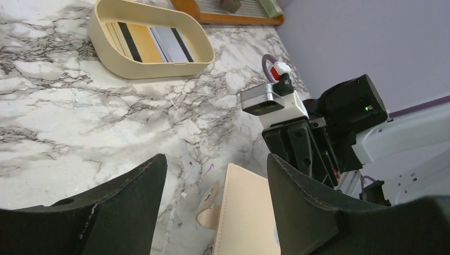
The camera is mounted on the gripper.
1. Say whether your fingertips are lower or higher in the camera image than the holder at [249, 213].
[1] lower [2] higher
2
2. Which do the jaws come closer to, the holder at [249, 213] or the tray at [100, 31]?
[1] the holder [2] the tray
1
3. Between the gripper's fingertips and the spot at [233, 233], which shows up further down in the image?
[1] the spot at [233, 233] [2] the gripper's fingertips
1
